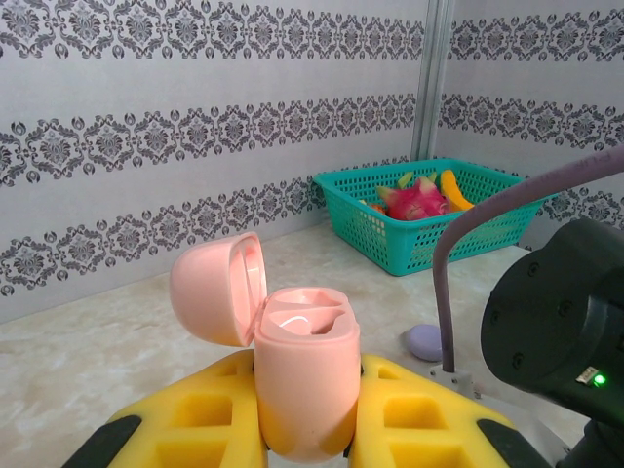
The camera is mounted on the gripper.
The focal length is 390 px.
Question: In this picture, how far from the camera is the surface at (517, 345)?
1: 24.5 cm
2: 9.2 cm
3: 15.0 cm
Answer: 3

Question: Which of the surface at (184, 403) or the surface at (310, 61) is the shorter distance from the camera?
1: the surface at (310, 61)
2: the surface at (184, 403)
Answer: 2

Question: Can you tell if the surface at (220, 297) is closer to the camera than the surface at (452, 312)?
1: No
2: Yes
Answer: 2

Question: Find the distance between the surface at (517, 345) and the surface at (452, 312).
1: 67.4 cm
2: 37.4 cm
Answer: 2

